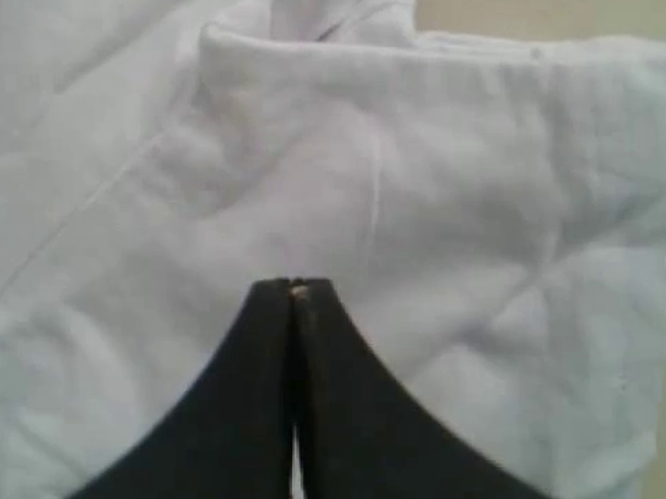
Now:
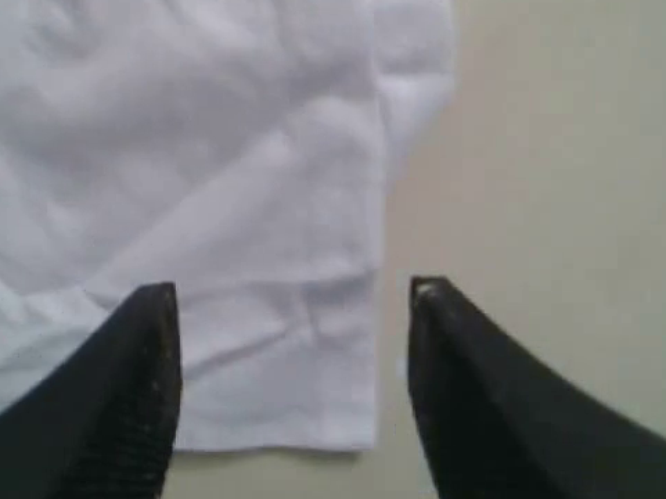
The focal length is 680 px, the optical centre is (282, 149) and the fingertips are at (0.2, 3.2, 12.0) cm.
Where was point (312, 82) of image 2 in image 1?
[591, 225]
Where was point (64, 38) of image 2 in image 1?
[206, 174]
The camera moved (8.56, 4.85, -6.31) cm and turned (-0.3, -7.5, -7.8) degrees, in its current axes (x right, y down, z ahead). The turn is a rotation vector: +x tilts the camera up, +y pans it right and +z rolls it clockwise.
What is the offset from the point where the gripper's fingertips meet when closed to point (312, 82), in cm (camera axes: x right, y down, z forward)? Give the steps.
In image 1: (591, 225)
Lens distortion: small
Without the rotation = (591, 225) rotated by (0.3, 7.5, 7.8) degrees = (691, 277)
Shift in x = 691 - 312 = 379 px
Pixels from centre = 691 - 282 = 409 px
Depth = (focal length · move right - pixels from centre · move ahead) / shift = (680 · 8.56 - 409 · (-6.31)) / 379 = (5820.8 - (-2580.79)) / 379 = 8401.59 / 379 = 22.2 cm
Right of the camera = (x - centre x) · depth / focal length = (312 - 282) · 22.2 / 680 = 1.0 cm
Down from the camera = (y - centre y) · depth / focal length = (82 - 149) · 22.2 / 680 = -2.2 cm
Offset = (right, down, depth) - fingertips = (1.0, -2.2, 22.2) - (0.2, 3.2, 12.0) = (0.8, -5.4, 10.2) cm
Is that point where the fingertips would close? no
